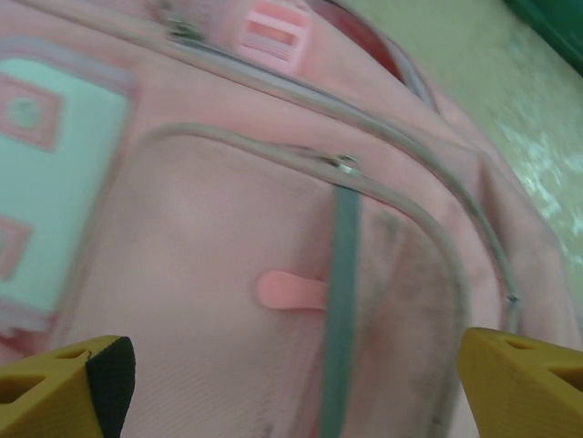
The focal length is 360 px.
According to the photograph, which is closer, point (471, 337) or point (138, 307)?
point (471, 337)

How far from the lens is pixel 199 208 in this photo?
140 millimetres

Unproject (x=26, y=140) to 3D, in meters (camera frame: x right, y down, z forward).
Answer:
(-0.112, -0.033, 0.151)

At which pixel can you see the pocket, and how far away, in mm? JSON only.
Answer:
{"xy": [210, 228], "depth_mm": 139}

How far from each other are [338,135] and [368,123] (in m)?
0.013

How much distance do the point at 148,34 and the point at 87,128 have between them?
0.053 metres

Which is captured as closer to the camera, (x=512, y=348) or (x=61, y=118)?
(x=512, y=348)

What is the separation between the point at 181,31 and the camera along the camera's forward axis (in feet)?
0.539

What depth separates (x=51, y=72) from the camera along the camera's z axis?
15.3cm

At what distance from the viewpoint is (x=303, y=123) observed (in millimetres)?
151

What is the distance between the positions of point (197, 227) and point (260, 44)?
0.293ft

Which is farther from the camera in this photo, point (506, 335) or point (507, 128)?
point (507, 128)

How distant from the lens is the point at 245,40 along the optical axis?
16.3 cm

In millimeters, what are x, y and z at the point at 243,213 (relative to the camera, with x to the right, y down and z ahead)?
(-17, -1, 139)

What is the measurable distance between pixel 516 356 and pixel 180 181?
121 millimetres

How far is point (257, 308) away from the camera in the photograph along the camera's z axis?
0.137 metres

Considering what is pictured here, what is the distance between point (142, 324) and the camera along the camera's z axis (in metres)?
0.138

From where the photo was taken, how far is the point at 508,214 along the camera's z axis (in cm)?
15.1
